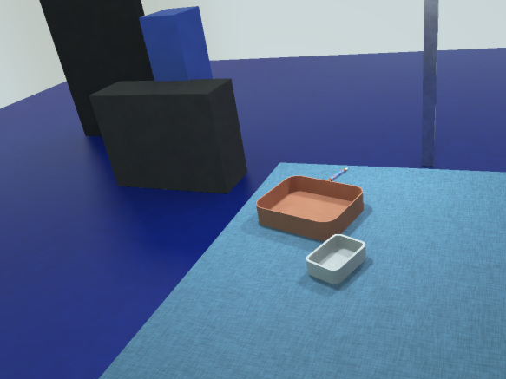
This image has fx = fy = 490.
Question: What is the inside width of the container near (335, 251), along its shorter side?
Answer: 68 mm.

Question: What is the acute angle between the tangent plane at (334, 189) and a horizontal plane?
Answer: 90 deg.

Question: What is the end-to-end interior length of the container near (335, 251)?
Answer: 102 mm.

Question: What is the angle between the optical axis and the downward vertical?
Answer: 63 deg.

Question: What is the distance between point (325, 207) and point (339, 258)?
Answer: 215 mm.

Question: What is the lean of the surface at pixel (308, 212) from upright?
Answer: 90 deg.

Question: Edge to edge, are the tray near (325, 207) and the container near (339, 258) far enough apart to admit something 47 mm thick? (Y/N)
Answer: N.

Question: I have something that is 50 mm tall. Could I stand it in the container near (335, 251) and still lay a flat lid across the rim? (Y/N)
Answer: N.

